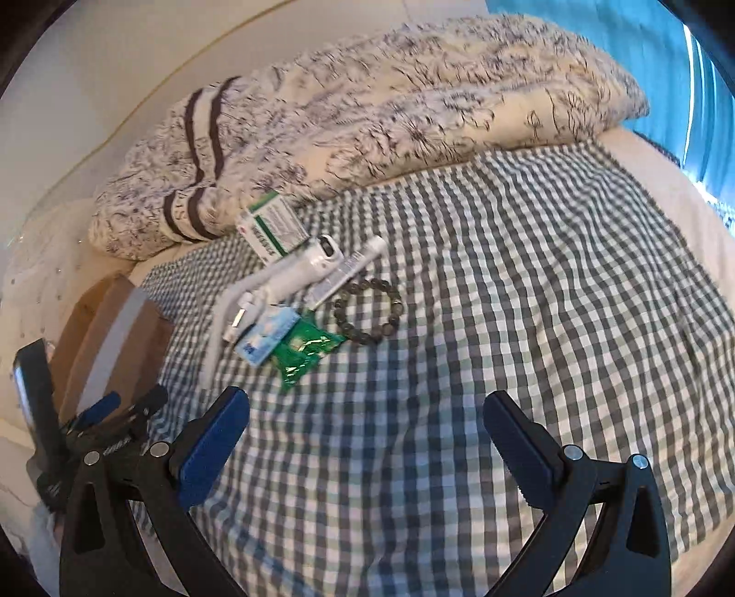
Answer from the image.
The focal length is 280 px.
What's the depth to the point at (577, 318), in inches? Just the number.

7.8

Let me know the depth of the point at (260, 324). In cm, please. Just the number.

29.3

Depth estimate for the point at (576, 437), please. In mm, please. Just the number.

149

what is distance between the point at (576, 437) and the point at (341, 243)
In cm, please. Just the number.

35.8

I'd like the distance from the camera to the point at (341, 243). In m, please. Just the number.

0.390

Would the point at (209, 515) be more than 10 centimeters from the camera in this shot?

Yes

